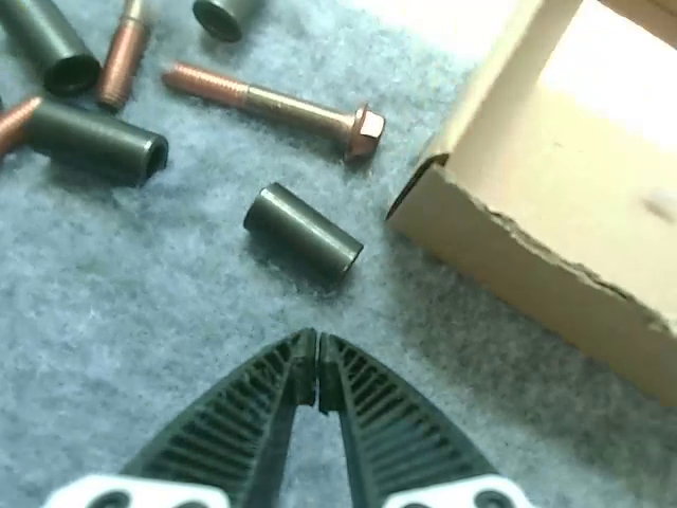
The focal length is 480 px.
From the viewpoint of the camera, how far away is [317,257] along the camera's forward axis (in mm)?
139

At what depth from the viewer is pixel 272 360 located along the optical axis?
11.4 cm

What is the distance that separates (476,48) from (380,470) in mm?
160

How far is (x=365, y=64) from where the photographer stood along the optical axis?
17.3cm

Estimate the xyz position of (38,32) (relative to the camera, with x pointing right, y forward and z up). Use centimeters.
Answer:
(-9.3, 14.2, 6.7)

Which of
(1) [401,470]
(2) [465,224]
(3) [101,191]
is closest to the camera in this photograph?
(1) [401,470]

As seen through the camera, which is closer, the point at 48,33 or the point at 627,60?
the point at 48,33

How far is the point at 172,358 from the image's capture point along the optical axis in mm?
139

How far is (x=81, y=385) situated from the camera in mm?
134

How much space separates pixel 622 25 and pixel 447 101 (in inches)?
3.42

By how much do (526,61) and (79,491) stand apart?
0.623 ft

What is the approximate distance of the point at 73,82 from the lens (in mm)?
151

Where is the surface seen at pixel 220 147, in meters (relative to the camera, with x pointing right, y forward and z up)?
(-0.043, 0.157, 0.035)

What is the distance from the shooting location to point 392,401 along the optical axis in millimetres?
100

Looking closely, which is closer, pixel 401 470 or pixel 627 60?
pixel 401 470

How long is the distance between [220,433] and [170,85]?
118 mm

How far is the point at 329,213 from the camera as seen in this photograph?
0.158 m
